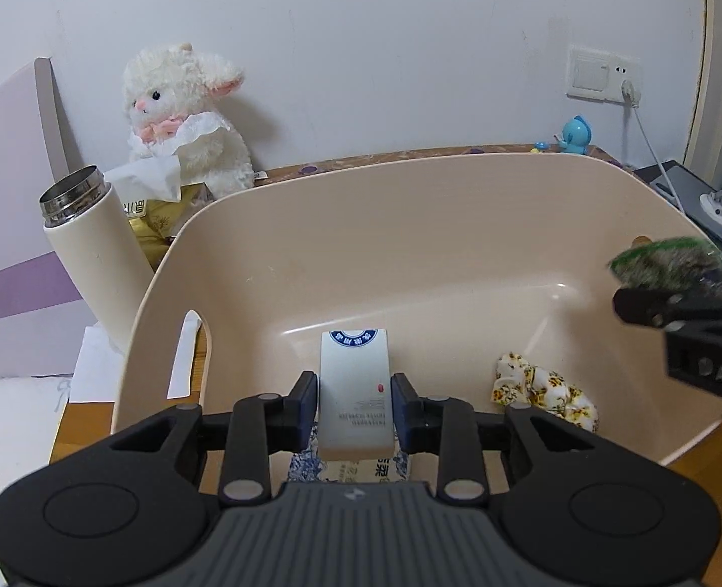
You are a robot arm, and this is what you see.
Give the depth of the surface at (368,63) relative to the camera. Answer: Depth: 44.6cm.
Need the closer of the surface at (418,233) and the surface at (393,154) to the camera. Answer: It looks like the surface at (418,233) is nearer.
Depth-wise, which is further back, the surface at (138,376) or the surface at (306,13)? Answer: My answer is the surface at (306,13).
